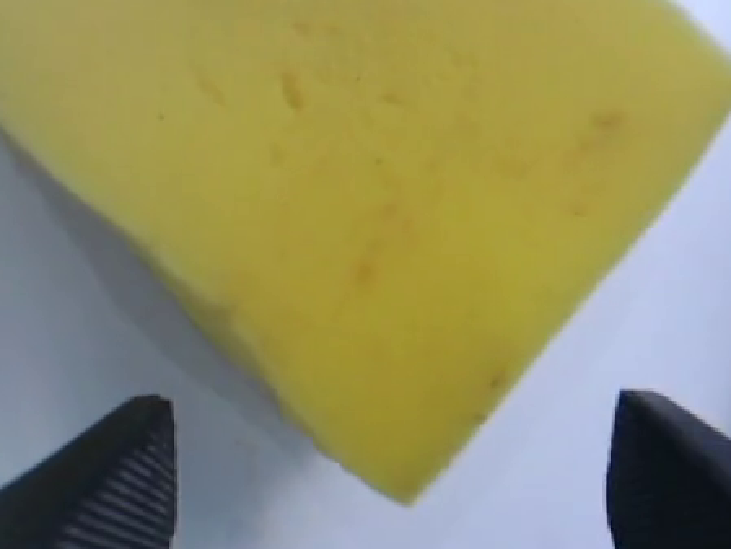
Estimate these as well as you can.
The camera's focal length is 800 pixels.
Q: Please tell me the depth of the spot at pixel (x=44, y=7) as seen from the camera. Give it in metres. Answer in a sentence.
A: The estimated depth of the spot at pixel (x=44, y=7) from the camera is 0.128 metres.
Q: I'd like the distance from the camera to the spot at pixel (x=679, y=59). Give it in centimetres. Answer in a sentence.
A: The camera is separated from the spot at pixel (x=679, y=59) by 14.6 centimetres.
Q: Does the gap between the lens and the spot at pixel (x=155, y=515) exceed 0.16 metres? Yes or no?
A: no
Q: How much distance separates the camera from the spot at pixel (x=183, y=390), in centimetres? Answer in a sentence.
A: The range from the camera to the spot at pixel (x=183, y=390) is 19.1 centimetres.
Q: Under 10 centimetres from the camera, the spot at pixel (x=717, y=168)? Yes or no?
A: no
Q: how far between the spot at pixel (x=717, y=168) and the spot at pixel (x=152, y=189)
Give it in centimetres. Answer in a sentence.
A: The segment joining the spot at pixel (x=717, y=168) and the spot at pixel (x=152, y=189) has a length of 15.4 centimetres.
